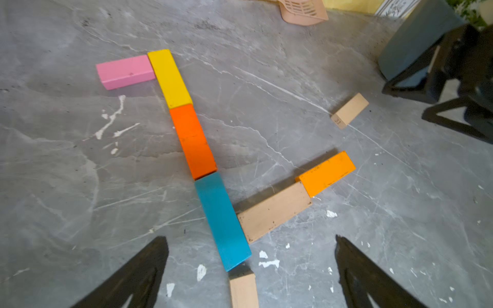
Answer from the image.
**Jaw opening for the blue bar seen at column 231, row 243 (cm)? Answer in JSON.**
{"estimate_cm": 2.9}

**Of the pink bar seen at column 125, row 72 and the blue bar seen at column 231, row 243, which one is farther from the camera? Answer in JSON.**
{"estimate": "pink bar"}

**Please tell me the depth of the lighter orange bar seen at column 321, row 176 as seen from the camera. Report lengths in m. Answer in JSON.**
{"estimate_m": 0.224}

